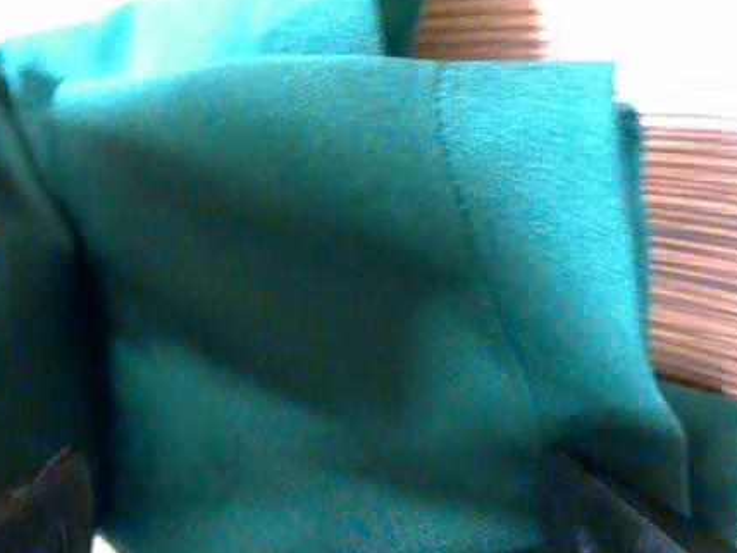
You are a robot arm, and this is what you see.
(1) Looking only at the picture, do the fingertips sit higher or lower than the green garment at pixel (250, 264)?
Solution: lower
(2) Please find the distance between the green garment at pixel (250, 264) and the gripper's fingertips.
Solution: 1.6 inches
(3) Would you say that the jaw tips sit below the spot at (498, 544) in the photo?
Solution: no
